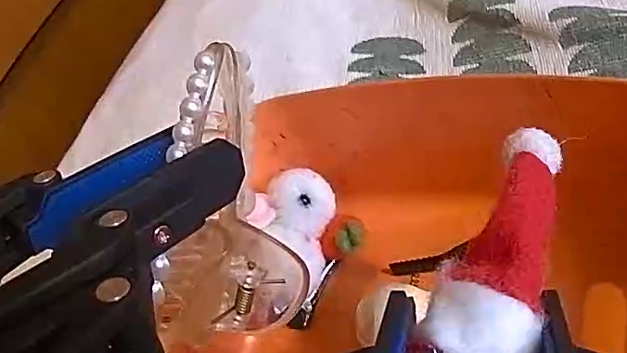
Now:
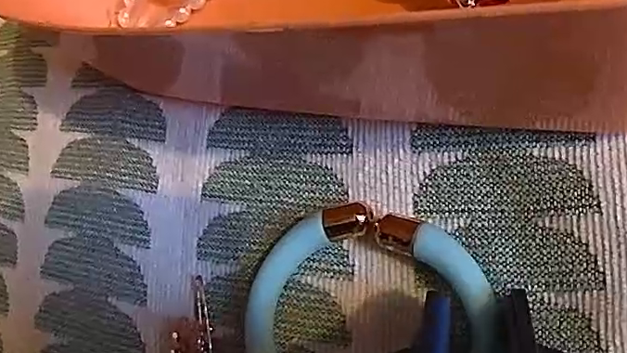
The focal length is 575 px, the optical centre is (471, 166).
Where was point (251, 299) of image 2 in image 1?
out of view
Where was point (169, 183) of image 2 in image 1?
out of view
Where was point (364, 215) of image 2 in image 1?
out of view
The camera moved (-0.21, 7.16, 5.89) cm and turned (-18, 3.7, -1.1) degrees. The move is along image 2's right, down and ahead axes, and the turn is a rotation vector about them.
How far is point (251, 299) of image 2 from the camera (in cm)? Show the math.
Match in image 1: out of view, so can't triangulate
Depth by eye ≈ 13.4 cm
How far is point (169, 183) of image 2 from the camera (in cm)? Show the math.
Match in image 1: out of view, so can't triangulate
Depth by eye ≈ 15.2 cm
